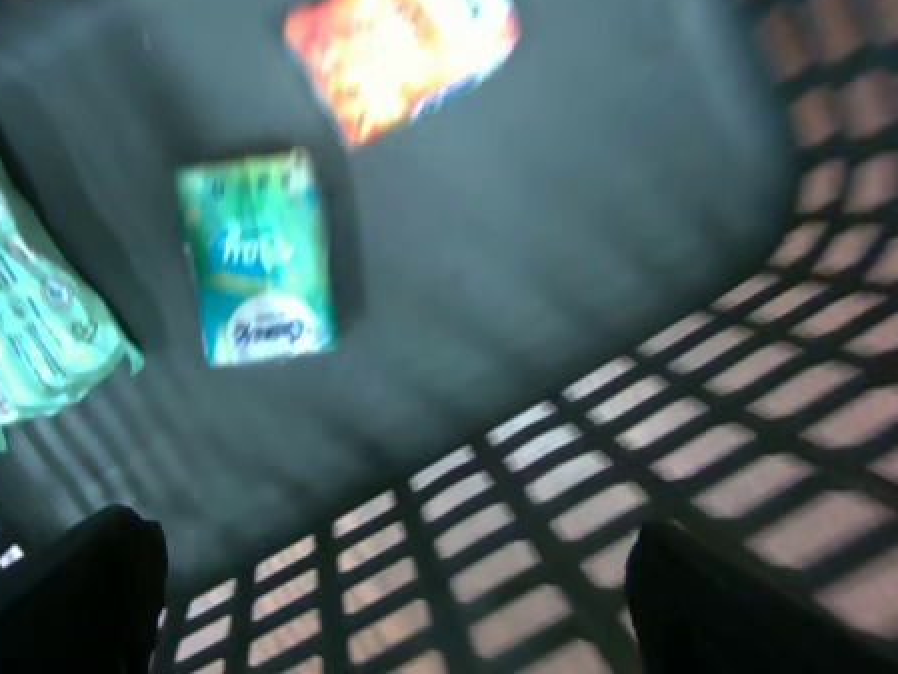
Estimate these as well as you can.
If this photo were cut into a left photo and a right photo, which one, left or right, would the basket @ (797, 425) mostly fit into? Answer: right
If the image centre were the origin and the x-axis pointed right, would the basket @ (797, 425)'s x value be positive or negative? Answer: positive
